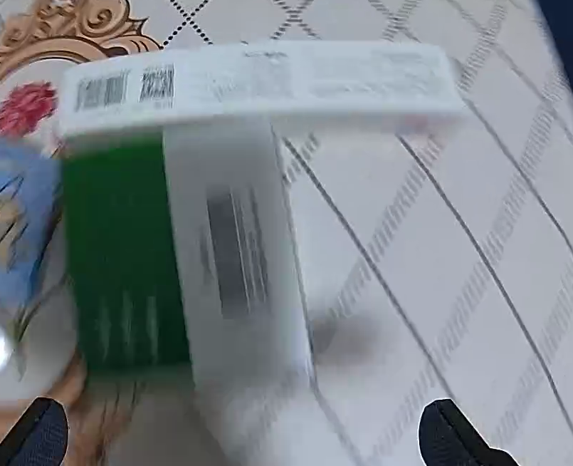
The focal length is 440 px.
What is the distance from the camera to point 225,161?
0.469 feet

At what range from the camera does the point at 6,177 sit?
0.714 ft

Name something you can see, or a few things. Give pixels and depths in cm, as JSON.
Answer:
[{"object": "tablecloth", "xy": [388, 259], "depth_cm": 21.6}, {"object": "long white box", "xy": [267, 87], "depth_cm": 23.7}, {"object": "green-and-white carton", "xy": [175, 251], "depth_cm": 13.4}]

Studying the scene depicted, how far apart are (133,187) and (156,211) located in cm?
1.2

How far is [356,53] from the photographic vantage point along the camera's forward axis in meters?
0.247

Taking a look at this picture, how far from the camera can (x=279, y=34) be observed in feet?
0.818

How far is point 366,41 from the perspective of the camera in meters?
0.250

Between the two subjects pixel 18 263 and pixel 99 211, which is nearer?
pixel 99 211

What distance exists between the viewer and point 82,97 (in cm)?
22.6

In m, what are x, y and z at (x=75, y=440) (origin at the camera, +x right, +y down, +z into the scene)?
(-0.106, 0.104, 0.186)

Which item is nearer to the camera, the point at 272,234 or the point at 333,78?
the point at 272,234

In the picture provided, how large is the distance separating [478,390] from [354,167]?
0.133 metres

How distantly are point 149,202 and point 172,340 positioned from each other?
0.148 ft

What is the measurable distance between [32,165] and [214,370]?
6.90 inches

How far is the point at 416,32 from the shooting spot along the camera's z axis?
25.5cm

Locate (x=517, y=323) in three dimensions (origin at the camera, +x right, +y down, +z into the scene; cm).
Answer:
(12.5, 4.5, 21.0)

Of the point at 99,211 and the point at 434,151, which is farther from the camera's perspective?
the point at 434,151

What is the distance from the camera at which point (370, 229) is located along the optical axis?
0.719 feet
